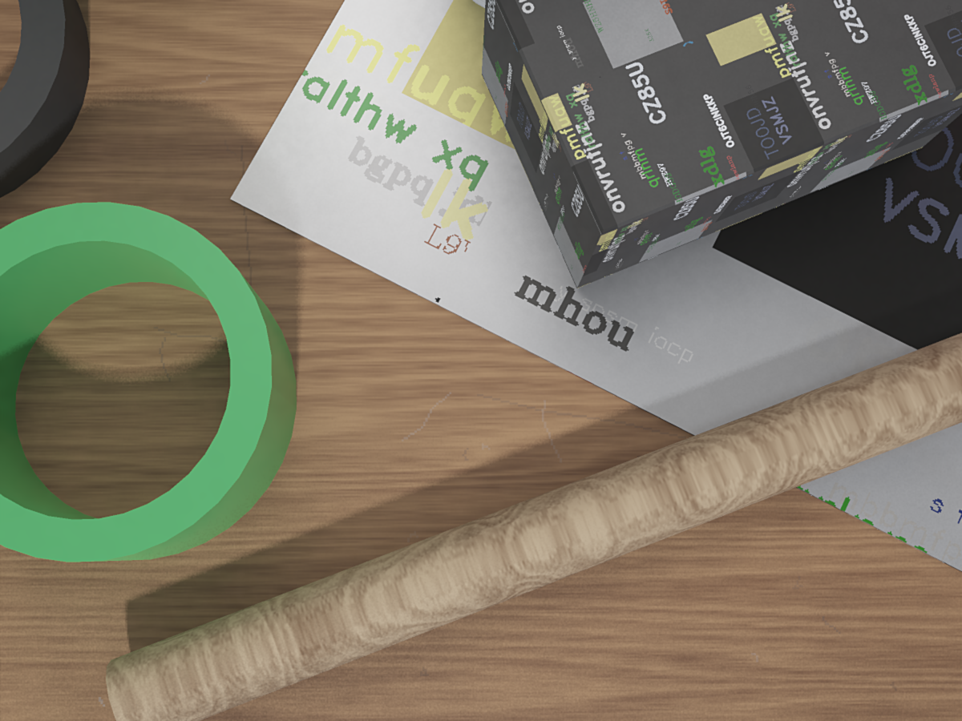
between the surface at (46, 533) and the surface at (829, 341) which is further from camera the surface at (829, 341)
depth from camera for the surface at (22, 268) 31.3 cm
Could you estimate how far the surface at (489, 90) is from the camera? 36.7 cm
